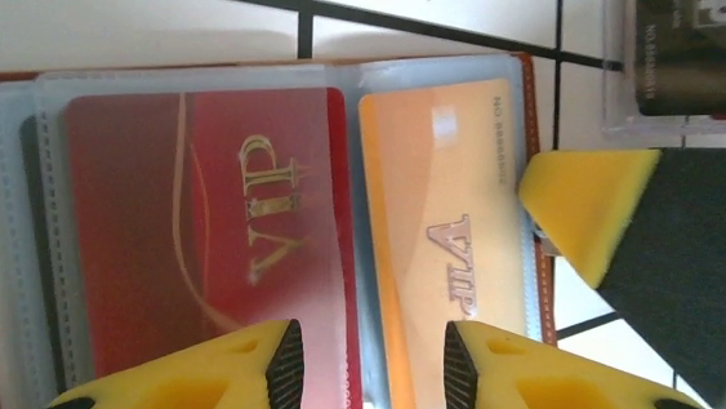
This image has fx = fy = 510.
fingertips to the left of the tan credit card at (448, 258)? Yes or no? Yes
Would a rightward motion of the gripper carry it away from the red credit card at (203, 258)? Yes or no? Yes
